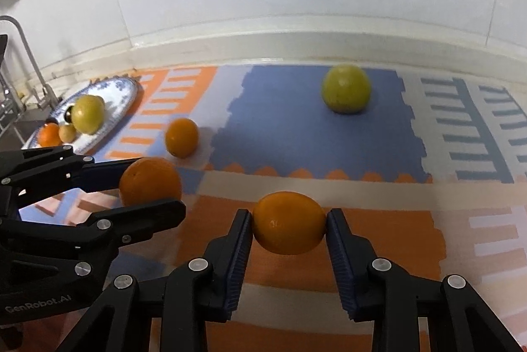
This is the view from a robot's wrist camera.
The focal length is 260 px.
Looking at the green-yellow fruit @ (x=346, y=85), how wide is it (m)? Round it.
Maybe 0.05 meters.

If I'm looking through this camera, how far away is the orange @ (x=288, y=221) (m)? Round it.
Roughly 0.11 meters from the viewpoint.

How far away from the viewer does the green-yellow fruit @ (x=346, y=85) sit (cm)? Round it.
23 centimeters or so.

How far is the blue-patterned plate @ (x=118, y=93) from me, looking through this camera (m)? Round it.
Roughly 0.32 meters from the viewpoint.

